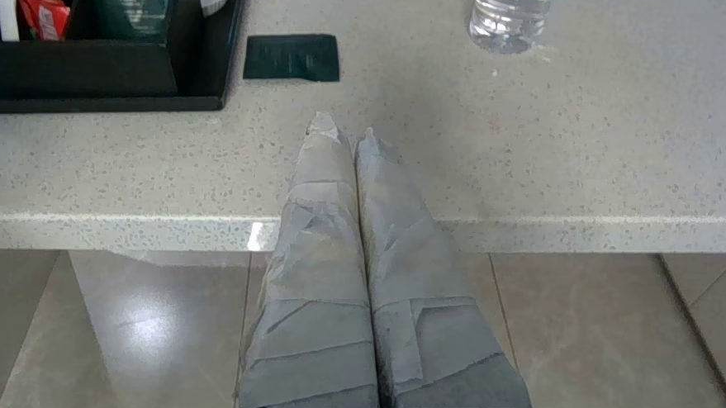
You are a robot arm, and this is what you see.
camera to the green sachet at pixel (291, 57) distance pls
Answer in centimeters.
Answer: 45cm.
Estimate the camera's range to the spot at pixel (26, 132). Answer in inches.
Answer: 15in.
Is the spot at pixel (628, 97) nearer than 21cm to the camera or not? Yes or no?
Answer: No.
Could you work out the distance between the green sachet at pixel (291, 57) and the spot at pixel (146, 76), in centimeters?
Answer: 12cm.
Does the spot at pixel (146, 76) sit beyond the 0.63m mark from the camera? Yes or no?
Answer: No.
